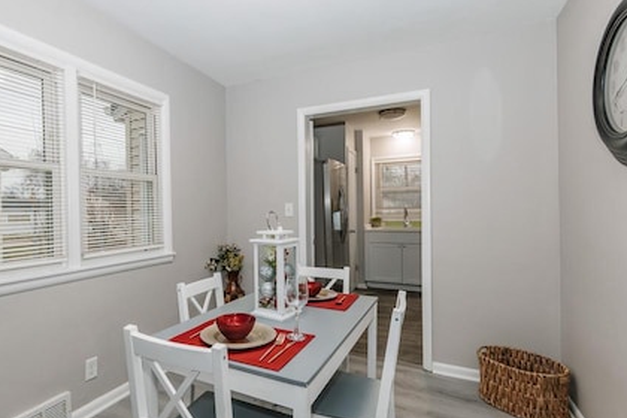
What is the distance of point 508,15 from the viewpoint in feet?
8.76

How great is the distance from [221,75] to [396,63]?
145 cm

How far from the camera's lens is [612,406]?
6.36 ft

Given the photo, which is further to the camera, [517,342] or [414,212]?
[414,212]

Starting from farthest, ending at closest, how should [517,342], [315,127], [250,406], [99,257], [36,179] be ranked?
[315,127]
[517,342]
[99,257]
[36,179]
[250,406]

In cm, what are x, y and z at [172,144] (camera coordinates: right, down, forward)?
(-111, -51, 278)

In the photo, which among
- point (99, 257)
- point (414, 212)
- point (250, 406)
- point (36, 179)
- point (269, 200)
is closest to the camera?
point (250, 406)

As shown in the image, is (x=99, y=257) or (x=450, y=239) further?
(x=450, y=239)

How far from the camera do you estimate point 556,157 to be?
2.77 m

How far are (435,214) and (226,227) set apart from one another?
1.80m

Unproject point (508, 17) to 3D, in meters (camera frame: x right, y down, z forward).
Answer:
(1.19, -1.22, 2.69)

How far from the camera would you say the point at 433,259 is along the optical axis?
2.99 meters

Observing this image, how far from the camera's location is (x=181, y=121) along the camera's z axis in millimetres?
2898

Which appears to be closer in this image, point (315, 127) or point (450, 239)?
point (450, 239)

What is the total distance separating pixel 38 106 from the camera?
5.91 feet

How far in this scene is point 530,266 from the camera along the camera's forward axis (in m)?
2.81

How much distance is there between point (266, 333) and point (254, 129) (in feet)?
7.79

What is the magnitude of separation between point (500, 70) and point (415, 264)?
3.29m

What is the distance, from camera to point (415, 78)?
3.02 metres

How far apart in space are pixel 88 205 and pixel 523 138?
2867 mm

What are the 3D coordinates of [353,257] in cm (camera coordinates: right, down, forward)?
(50, 70, 551)

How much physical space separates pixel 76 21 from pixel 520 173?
9.76ft

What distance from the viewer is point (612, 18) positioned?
1.86m
